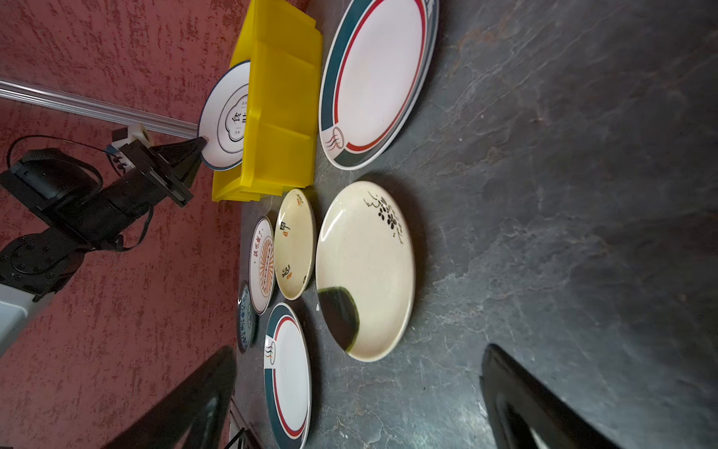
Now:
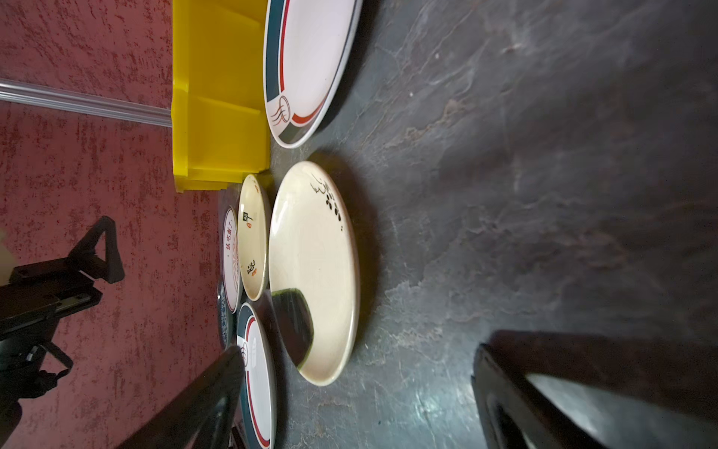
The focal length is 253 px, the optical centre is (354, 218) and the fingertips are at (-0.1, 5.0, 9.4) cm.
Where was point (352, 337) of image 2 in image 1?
[407, 319]
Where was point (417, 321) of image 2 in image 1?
[461, 303]
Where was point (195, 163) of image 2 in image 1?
[257, 176]
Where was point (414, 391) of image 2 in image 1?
[458, 357]
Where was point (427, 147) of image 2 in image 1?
[473, 177]
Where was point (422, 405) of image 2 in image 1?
[465, 366]
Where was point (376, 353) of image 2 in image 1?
[422, 333]
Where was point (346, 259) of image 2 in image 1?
[401, 259]
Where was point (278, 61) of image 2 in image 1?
[333, 100]
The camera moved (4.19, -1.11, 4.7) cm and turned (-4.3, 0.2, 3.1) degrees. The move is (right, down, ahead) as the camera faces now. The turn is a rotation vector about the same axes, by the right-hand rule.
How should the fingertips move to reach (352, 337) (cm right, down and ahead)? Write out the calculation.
In image 1: (407, 319)
Lens distortion: small
With the camera's turn undone = (407, 319) rotated by (4.3, -0.2, -3.1) degrees = (409, 295)
Disparity in x = 409 - 352 = 57 px
Pixels from centre = 409 - 354 = 55 px
Depth = (focal length * move right - pixels from centre * move ahead) / disparity = (253 * 4.19 - 55 * 4.7) / 57 = (1060.07 - 258.5) / 57 = 801.57 / 57 = 14.1 cm
Right of the camera ~ -0.1 cm
Down from the camera ~ 6.2 cm
From the fingertips = (right, down, depth) - fingertips = (-0.1, 6.2, 14.1) - (-0.1, 5.0, 9.4) = (0.0, 1.2, 4.7) cm
Would closing now pinch that exact spot? no
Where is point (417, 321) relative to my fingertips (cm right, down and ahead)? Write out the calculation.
In image 1: (461, 303)
Lens distortion: small
With the camera's turn undone = (461, 303) rotated by (4.3, -0.2, -3.1) degrees = (462, 277)
Disparity in x = 462 - 417 = 45 px
Pixels from centre = 462 - 354 = 108 px
Depth = (focal length * move right - pixels from centre * move ahead) / disparity = (253 * 4.19 - 108 * 4.7) / 45 = (1060.07 - 507.6) / 45 = 552.47 / 45 = 12.3 cm
Right of the camera ~ 3.1 cm
Down from the camera ~ 4.7 cm
From the fingertips = (right, down, depth) - fingertips = (3.1, 4.7, 12.3) - (-0.1, 5.0, 9.4) = (3.2, -0.3, 2.9) cm
Would closing now pinch that exact spot? no
